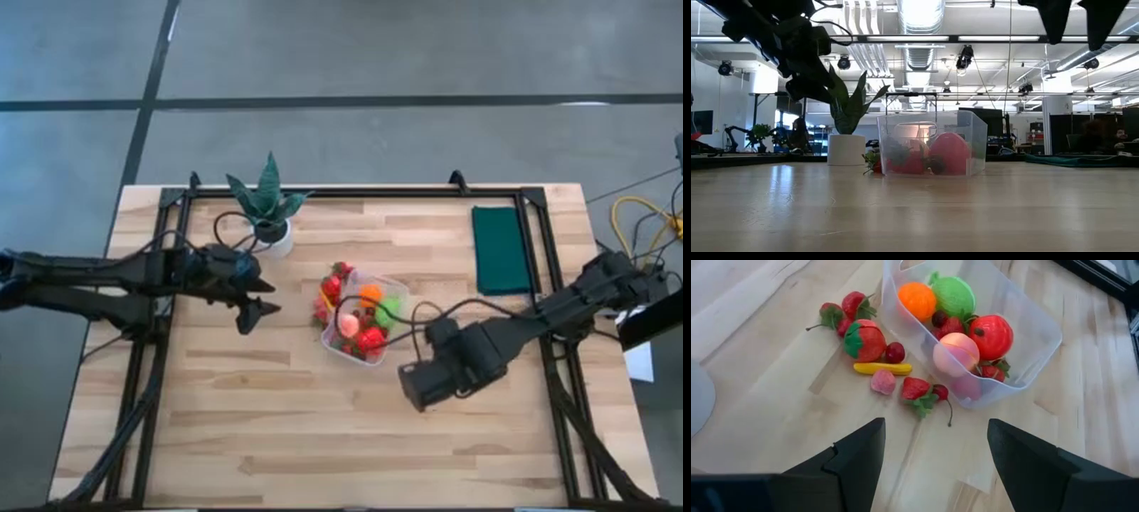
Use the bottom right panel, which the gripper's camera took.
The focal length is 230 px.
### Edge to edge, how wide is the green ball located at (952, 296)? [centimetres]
Around 6 centimetres

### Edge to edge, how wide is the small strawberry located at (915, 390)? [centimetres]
Around 3 centimetres

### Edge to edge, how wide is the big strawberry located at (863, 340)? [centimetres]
Around 4 centimetres

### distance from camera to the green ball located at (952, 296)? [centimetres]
Around 30 centimetres

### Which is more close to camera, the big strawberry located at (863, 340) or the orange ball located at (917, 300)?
The big strawberry

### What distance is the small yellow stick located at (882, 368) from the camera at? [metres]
Around 0.25 metres

